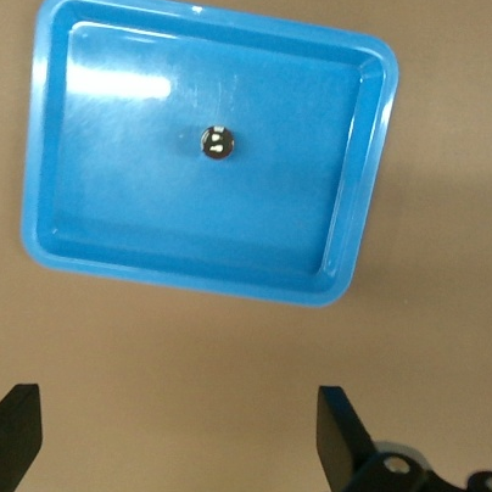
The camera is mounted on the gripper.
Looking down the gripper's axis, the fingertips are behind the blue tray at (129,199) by 32.8 cm.
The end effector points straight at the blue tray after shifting 7.1 cm to the left and 7.0 cm up.
